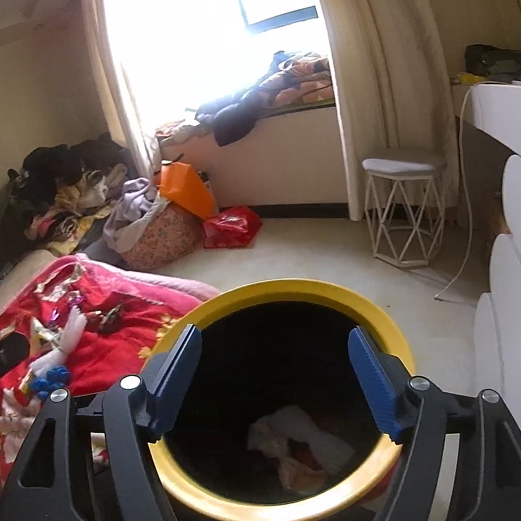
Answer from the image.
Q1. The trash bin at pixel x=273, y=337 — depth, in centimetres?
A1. 34.3

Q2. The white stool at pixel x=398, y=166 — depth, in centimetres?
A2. 82.9

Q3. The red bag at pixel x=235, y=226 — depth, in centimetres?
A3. 152.8

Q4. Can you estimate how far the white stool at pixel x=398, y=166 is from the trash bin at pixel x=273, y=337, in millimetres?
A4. 791

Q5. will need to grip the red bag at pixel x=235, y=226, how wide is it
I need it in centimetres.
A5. 36.2

